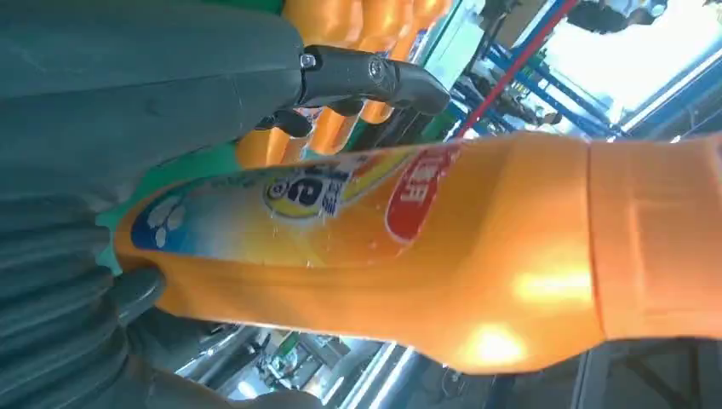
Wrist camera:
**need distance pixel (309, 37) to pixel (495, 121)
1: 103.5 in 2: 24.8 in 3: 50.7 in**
1

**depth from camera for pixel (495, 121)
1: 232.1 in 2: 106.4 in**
2

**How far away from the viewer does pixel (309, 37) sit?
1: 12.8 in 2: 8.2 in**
1

